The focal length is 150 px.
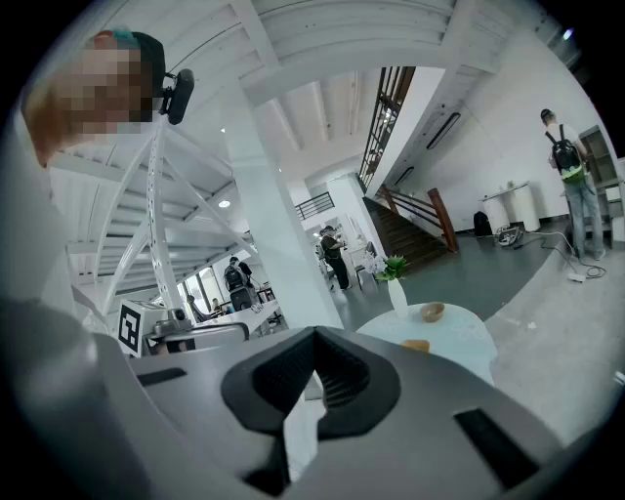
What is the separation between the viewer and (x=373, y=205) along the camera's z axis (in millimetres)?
5147

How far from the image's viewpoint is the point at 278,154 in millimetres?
5875

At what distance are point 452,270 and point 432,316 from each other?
1.896 metres

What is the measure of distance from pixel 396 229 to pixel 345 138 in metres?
5.653

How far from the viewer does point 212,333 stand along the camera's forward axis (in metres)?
0.146

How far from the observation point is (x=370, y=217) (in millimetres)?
2471

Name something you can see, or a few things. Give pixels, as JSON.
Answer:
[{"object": "container", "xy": [416, 346]}]

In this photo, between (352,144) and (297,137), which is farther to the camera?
(352,144)

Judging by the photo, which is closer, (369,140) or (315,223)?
(369,140)

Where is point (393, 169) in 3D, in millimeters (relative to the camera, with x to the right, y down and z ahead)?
(2054, -2270, 3354)

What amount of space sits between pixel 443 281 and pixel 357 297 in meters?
1.369

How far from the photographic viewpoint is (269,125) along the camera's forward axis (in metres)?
4.079

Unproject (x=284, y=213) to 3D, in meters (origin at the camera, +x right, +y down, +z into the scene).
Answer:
(-0.145, -0.191, 0.664)

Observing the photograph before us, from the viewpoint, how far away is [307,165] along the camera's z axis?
6.275 metres

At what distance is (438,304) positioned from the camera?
1.804ft

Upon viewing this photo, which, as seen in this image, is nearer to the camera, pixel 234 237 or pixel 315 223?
pixel 234 237

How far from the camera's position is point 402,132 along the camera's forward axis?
214.3 centimetres

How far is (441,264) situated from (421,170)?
10.335ft
